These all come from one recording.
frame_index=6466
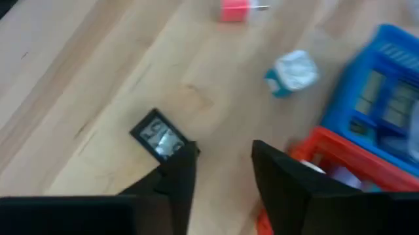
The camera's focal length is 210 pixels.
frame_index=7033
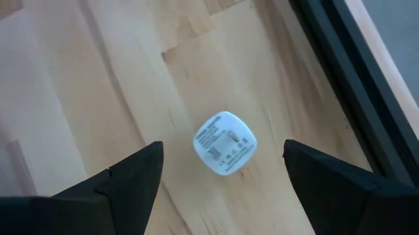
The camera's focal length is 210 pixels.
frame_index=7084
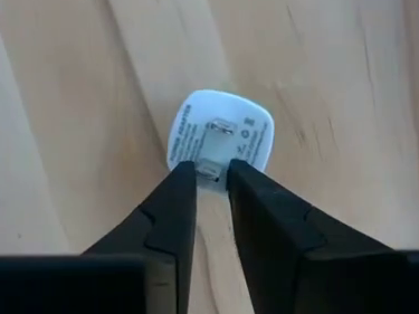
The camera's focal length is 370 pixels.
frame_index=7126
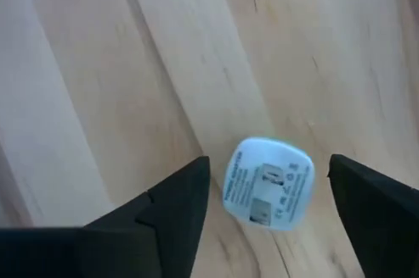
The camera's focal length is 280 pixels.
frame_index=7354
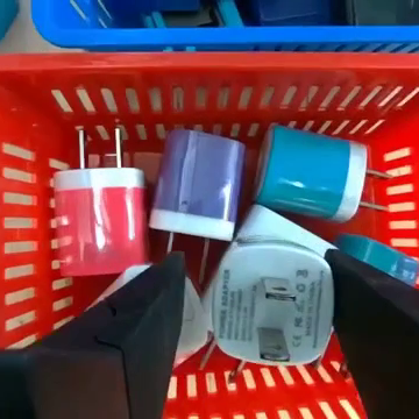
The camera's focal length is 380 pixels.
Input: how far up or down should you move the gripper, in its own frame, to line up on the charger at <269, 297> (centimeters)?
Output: It's 0.2 centimeters down.
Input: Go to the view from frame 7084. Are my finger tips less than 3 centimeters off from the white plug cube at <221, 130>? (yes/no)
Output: yes
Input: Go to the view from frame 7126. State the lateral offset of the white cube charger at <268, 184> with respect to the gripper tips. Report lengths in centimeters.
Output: Should be 0.3 centimeters to the left.
